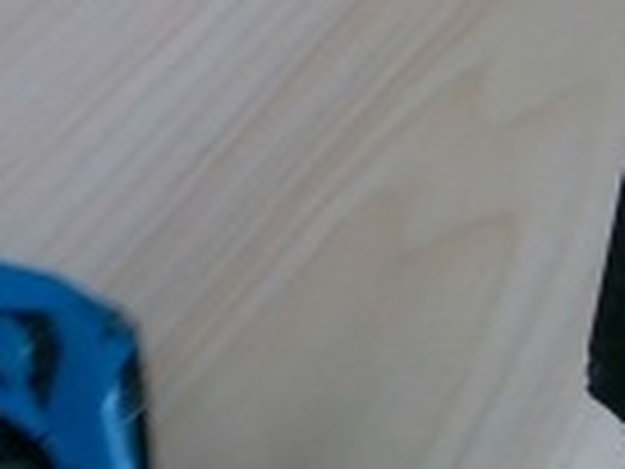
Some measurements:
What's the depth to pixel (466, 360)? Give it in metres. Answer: 0.20
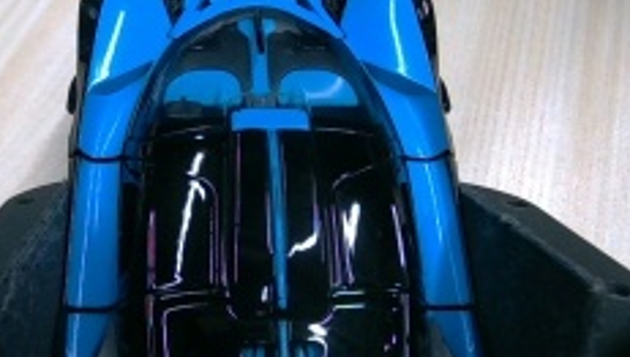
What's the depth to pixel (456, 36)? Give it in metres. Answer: 0.19
